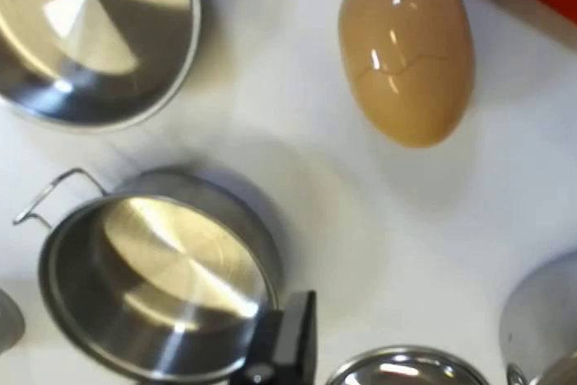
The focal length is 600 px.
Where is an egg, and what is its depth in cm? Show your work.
Pixel: (407, 45)
Edges: (343, 66), (471, 40)
Span in the image = √((471 − 343)² + (66 − 40)²) = 131 px
Physical span ≈ 4.4 cm
Depth = focal length × physical span / span in the image = 600 × 4.4 / 131 = 20.2 cm
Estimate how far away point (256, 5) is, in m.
0.233
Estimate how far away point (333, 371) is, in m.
0.327
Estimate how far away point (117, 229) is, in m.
0.282
